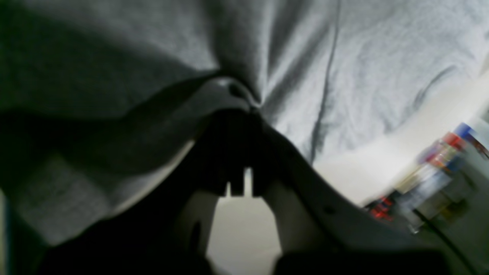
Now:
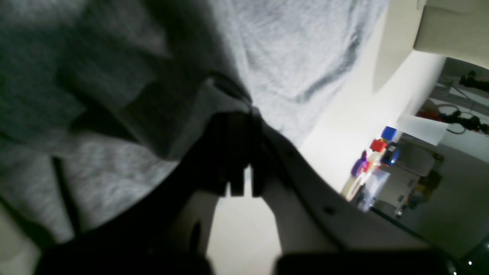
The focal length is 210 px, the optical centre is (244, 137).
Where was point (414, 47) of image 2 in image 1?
out of view
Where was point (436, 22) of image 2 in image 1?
out of view
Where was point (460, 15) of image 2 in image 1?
out of view
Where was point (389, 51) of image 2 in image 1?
out of view
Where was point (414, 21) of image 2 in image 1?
out of view
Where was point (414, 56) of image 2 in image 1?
out of view
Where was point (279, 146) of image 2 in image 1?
on the gripper
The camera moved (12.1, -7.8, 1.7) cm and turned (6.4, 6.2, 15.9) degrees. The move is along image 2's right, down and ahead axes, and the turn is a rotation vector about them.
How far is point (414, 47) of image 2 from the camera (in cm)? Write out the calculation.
Match in image 1: out of view, so can't triangulate
Depth ≈ 50.0 cm
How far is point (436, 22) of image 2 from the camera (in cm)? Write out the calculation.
Match in image 1: out of view, so can't triangulate
Depth ≈ 45.1 cm
